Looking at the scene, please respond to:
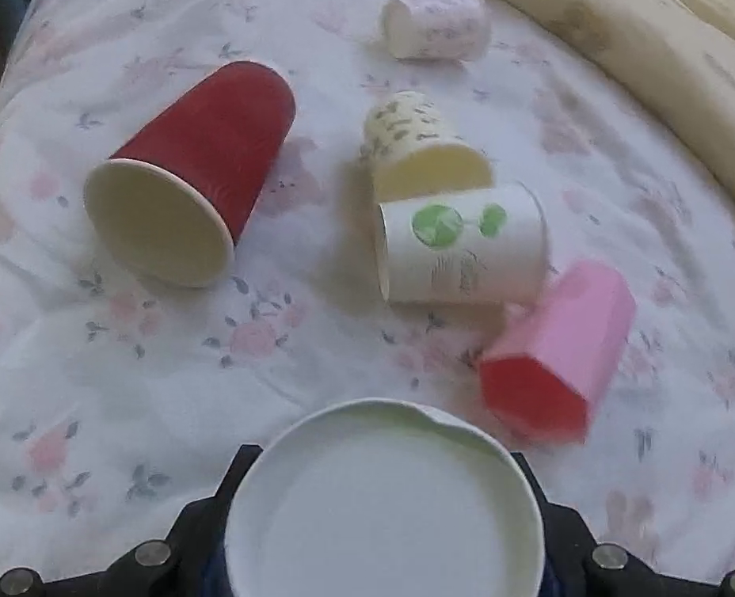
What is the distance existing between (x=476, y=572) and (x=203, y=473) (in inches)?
6.94

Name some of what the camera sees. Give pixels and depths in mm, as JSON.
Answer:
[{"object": "yellow cup", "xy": [421, 147], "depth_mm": 243}, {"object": "small white cup", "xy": [433, 26], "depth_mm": 342}, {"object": "pink cup", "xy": [560, 345], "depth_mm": 217}, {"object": "beige quilt", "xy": [734, 52], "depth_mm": 425}, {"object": "red cup", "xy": [196, 179], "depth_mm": 195}, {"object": "white paper cup", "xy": [383, 549], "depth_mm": 69}]

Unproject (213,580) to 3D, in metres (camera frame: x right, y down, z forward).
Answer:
(-0.029, 0.051, 0.075)

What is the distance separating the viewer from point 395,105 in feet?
0.911

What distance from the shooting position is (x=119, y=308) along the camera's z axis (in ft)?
0.782

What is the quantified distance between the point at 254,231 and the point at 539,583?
243 mm

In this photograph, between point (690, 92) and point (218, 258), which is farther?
point (690, 92)

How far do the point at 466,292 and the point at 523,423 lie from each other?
7.7 centimetres

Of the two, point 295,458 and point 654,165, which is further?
point 654,165

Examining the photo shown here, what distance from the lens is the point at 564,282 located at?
0.255m

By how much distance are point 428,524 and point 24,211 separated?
11.15 inches

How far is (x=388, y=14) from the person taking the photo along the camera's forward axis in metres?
0.358

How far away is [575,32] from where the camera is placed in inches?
16.10

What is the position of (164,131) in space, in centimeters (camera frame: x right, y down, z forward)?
(-9.5, -8.0, 20.6)

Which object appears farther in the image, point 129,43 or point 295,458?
point 129,43

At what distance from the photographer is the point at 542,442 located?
0.250 meters

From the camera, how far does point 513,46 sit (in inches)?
16.42

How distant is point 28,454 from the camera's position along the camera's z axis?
18.8 cm
